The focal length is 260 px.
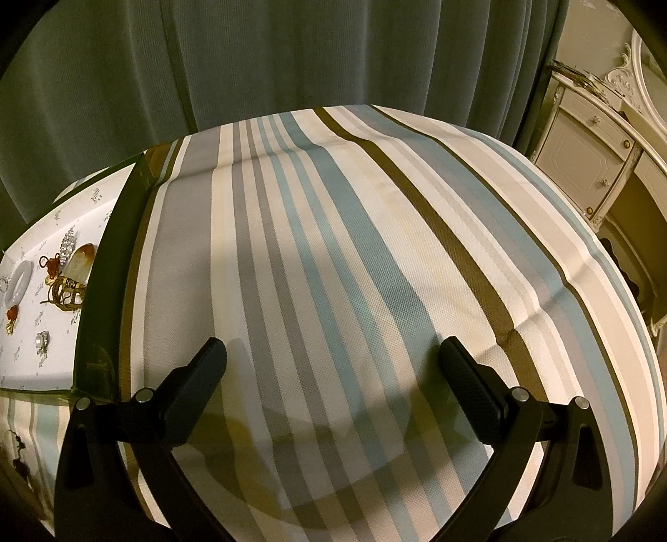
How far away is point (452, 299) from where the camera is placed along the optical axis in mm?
124

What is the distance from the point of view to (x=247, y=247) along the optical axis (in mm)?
147

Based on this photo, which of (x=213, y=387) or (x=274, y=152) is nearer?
(x=213, y=387)

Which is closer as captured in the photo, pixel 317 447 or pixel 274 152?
pixel 317 447

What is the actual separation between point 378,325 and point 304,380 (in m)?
0.04

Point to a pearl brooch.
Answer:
[42,340]

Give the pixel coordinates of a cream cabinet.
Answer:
(584, 159)

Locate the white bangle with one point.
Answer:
(19,282)

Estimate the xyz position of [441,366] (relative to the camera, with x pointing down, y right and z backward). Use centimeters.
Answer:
(4.5, 4.8, -10.2)

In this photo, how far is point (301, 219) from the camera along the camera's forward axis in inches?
6.28

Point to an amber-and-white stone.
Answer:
[81,261]

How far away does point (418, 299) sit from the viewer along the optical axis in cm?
12.4

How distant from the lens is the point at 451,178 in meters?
0.19

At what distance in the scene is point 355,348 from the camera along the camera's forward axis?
0.361 ft

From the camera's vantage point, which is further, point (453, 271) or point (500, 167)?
point (500, 167)

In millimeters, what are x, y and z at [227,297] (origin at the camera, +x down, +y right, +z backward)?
(16, -57, -127)

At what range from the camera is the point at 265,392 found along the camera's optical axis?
0.322ft

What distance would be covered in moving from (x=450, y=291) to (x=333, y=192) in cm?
10.3

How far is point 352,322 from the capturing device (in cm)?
11.8

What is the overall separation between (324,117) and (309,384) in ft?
1.09
